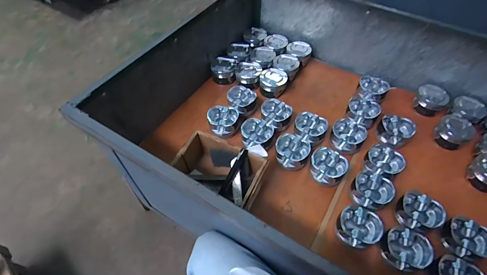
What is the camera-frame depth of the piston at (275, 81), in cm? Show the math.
Edge pixels: (273, 68), (273, 98)
True span across the line of sight ~ 9.3 cm
Span in the image = 98 - 68 = 30 px
Focal length ~ 270 px
Depth = focal length * true span / span in the image = 270 * 9.3 / 30 = 83.7 cm
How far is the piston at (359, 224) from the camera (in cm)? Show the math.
Edge pixels: (335, 226), (384, 226)
True span across the line of sight ~ 10.3 cm
Span in the image = 384 - 335 = 49 px
Depth = focal length * true span / span in the image = 270 * 10.3 / 49 = 56.8 cm
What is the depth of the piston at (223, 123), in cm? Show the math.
Edge pixels: (206, 117), (240, 117)
True span across the line of sight ~ 9.4 cm
Span in the image = 240 - 206 = 34 px
Depth = focal length * true span / span in the image = 270 * 9.4 / 34 = 74.6 cm
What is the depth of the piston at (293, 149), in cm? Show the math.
Edge pixels: (292, 133), (292, 170)
True span across the line of sight ~ 9.5 cm
Span in the image = 170 - 133 = 37 px
Depth = focal length * true span / span in the image = 270 * 9.5 / 37 = 69.3 cm
